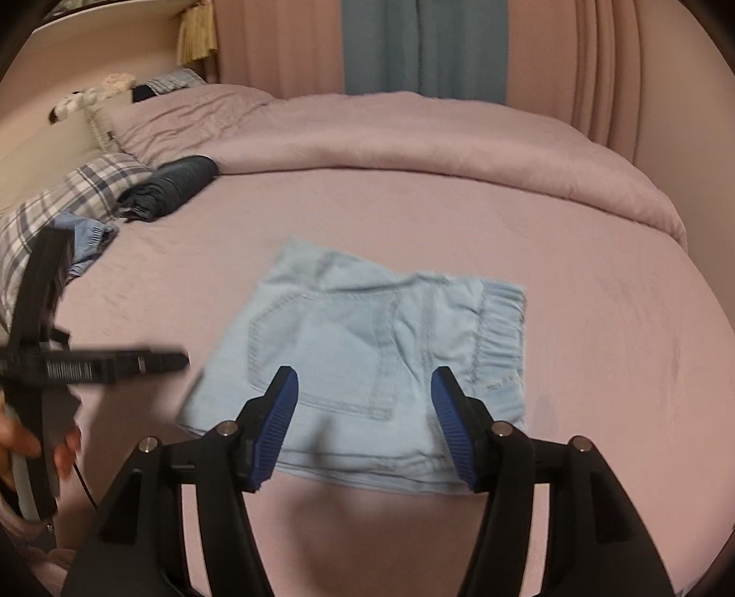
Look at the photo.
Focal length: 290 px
Say how much deeper the rolled pink duvet @ 437,144 sits than the pink bed sheet @ 601,345. A rough figure will do. Tell me briefly. by 28 cm
Say how much deeper the spot at 176,254 sits than the spot at 394,299. A rough figure will do. Tell me briefly. by 15 cm
Say how much deeper the spot at 286,92 sits than the spot at 506,181. A rough figure will do. Tell me briefly. by 67 cm
Say how much deeper the spot at 362,215 sits than the spot at 481,342. A rough figure will do. Tell me briefly. by 22 cm
Is it more than 20 cm from the camera to the spot at 342,193? Yep
Give the 3D distance separating the pink bed sheet @ 601,345 and the rolled pink duvet @ 437,144. A rough figure will do. Tell me briefly. Looks like 44 cm.
